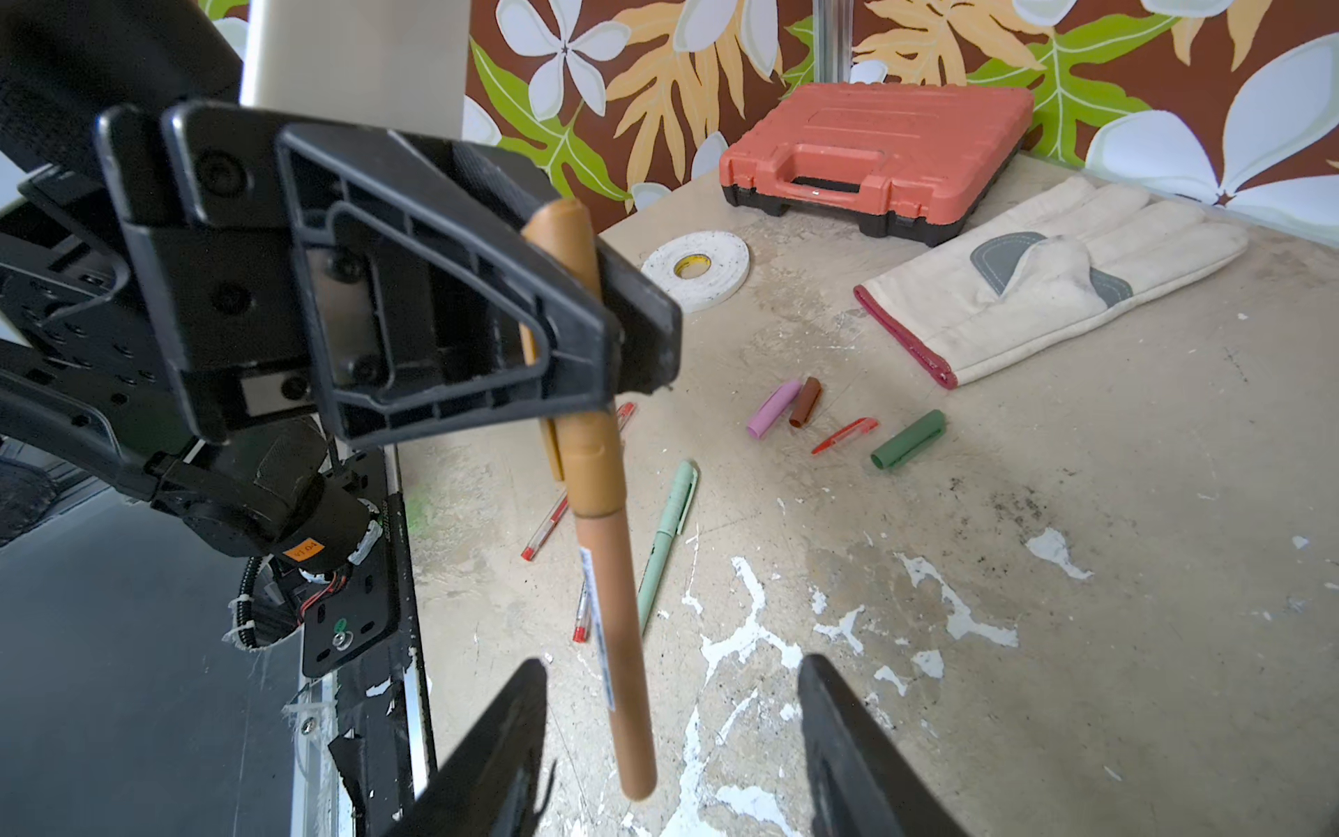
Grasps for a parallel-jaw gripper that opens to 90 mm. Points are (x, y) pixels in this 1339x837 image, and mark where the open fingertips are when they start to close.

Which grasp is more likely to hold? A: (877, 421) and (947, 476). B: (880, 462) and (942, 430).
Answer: A

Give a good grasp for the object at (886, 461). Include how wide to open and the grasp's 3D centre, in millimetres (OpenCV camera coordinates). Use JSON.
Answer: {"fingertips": [[891, 427], [935, 466]], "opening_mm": 39, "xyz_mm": [172, 19, 330]}

